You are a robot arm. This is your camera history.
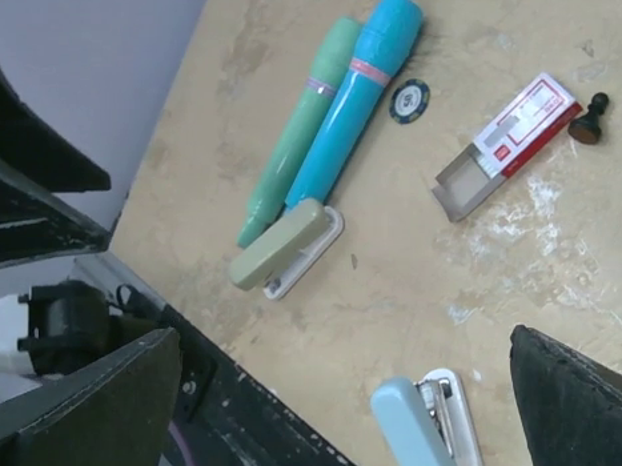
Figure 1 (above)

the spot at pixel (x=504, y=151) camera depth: 40.1 cm
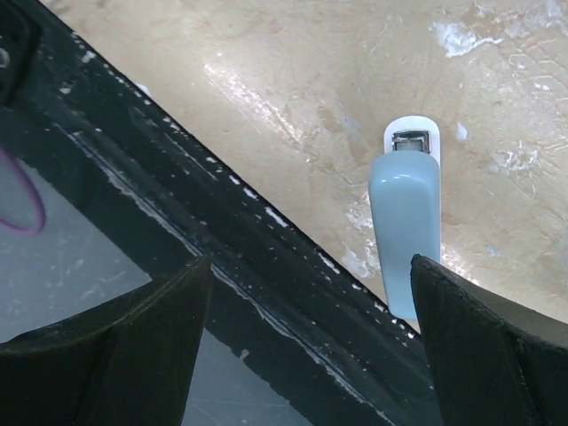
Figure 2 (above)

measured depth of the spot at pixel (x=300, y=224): 25.2 cm
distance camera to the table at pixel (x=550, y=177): 19.1 cm
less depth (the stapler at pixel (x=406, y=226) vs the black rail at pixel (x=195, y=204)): The stapler
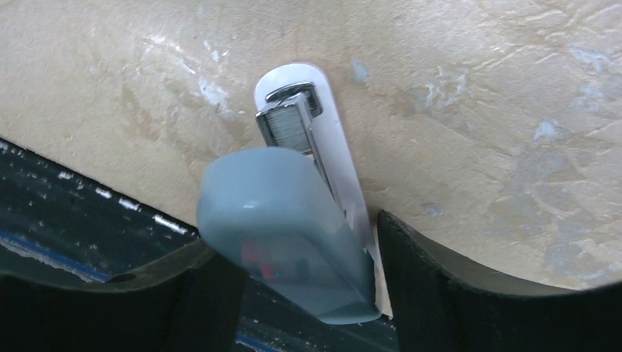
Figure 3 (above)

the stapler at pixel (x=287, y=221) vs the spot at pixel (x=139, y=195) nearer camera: The stapler at pixel (x=287, y=221)
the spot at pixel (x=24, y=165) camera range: 16.1 cm
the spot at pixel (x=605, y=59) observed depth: 10.9 cm
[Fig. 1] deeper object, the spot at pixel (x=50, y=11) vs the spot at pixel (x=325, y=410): The spot at pixel (x=50, y=11)
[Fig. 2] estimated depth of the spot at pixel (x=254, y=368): 29.1 cm
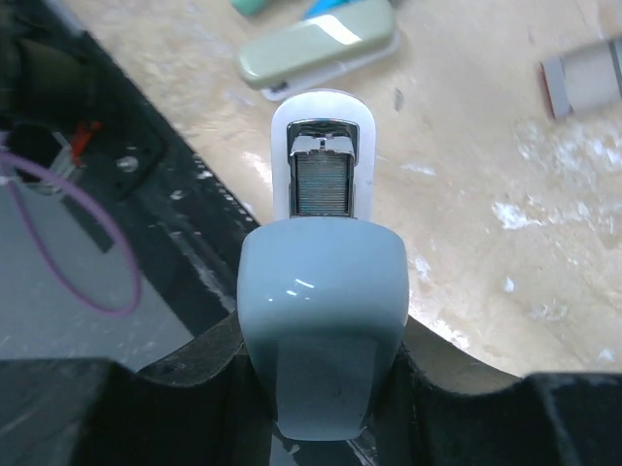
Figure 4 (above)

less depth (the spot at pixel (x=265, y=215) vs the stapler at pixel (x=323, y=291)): The stapler at pixel (x=323, y=291)
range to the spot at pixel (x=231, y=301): 34.6 cm
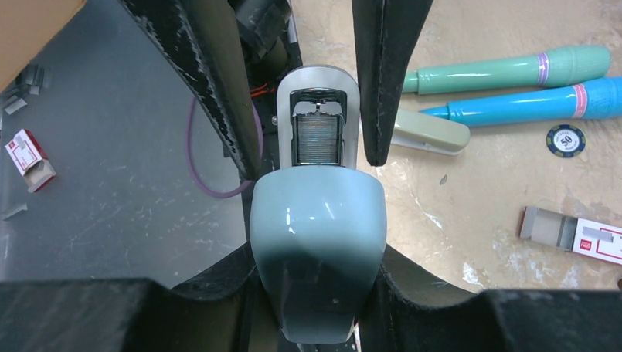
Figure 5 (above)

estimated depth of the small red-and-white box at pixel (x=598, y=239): 33.2 cm
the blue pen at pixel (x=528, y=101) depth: 36.3 cm
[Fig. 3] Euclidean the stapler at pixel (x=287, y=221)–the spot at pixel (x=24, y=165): 17.3 cm
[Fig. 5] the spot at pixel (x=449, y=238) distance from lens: 37.9 cm
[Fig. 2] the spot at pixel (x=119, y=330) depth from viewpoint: 8.4 cm
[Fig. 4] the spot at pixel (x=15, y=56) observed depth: 27.9 cm
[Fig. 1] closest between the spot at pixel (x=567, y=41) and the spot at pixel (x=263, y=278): The spot at pixel (x=567, y=41)
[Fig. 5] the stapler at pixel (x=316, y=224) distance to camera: 6.2 cm
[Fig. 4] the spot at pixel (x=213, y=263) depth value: 35.1 cm
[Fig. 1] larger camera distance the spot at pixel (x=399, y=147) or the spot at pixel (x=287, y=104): The spot at pixel (x=287, y=104)
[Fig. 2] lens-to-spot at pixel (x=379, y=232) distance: 16.4 cm
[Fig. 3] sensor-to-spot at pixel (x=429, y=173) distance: 13.7 cm
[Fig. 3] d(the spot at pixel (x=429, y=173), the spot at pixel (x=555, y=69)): 5.8 cm
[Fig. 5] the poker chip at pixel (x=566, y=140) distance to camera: 37.3 cm
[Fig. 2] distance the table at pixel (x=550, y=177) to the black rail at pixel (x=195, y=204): 21.7 cm
